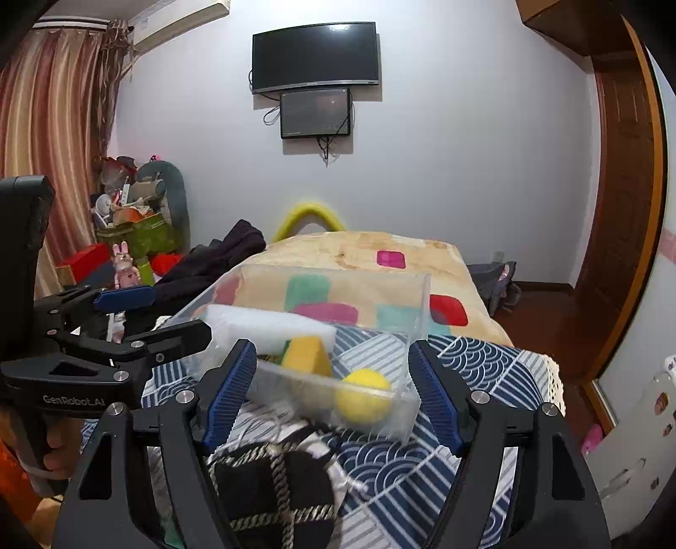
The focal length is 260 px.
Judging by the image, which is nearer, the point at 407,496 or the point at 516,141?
the point at 407,496

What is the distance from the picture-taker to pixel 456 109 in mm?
1150

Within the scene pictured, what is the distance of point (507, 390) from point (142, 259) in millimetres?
1289

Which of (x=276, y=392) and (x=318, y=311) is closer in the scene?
(x=276, y=392)

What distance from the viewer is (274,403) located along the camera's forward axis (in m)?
0.219

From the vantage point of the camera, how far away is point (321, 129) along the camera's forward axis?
1.271 metres

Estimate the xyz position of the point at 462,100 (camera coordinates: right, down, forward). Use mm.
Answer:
(772, -1055, 1113)

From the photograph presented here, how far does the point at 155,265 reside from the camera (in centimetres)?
102.9

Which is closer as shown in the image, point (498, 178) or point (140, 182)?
point (498, 178)

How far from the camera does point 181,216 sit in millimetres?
1584

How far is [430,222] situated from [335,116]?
84.6 centimetres

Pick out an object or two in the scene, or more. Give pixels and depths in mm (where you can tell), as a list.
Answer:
- blanket-covered bed (363,249): 813 mm
- yellow ball (364,395): 163 mm
- black-and-white corded pouch (275,490)

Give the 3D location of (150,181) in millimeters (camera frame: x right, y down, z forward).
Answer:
(-1249, -692, 1403)

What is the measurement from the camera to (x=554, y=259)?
145.9cm

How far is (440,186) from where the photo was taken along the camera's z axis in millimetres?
1393

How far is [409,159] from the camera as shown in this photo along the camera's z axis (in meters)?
1.349

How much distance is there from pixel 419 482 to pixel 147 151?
89.46 inches

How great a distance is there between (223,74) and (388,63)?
102.1cm
